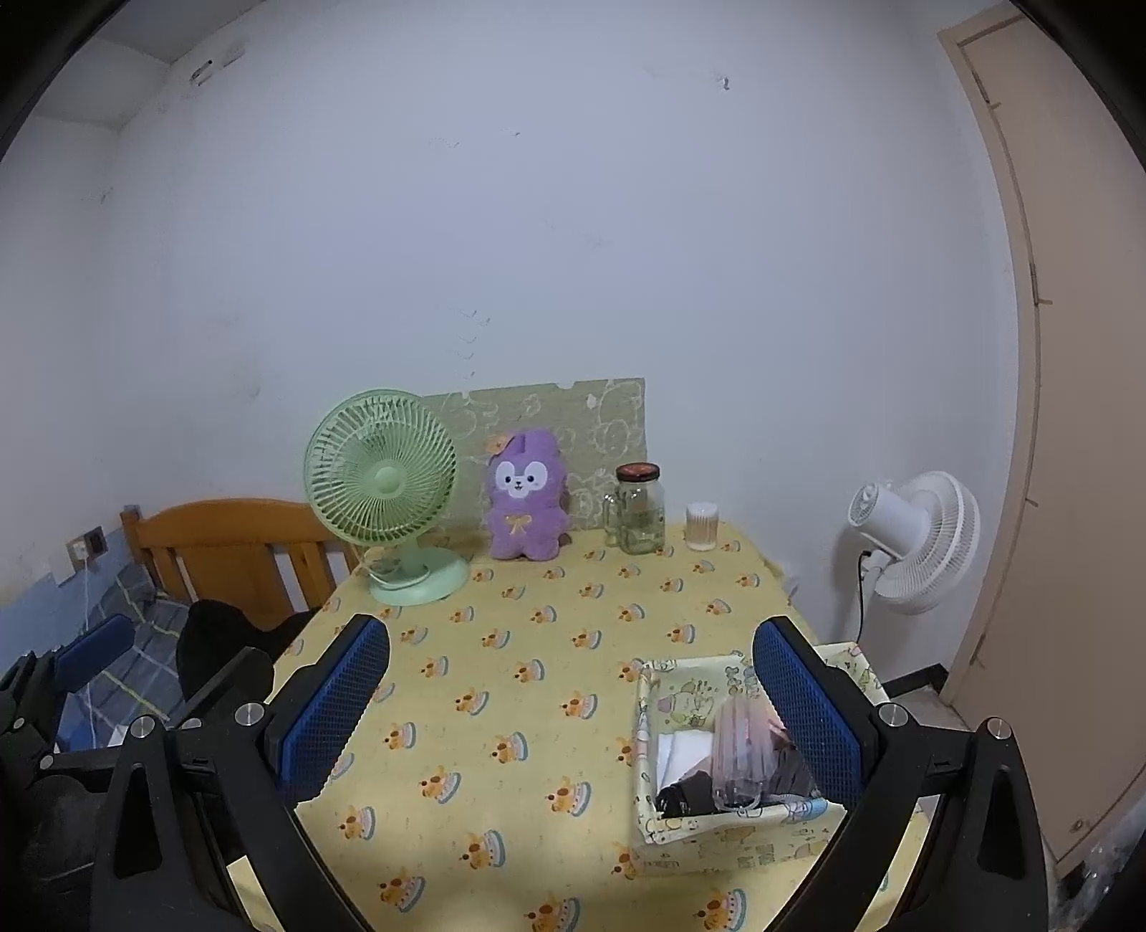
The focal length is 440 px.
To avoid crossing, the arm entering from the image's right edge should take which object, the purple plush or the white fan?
The white fan
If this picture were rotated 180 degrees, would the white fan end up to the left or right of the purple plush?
Left
